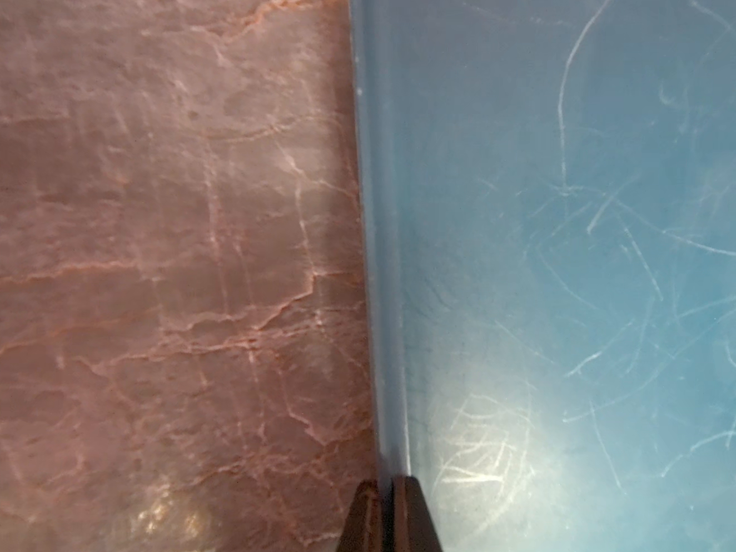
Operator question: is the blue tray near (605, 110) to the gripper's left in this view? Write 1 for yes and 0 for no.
0
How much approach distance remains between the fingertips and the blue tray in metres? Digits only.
0.048
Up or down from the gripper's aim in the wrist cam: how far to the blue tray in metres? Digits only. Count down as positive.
-0.082
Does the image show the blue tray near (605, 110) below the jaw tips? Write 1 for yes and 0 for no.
0
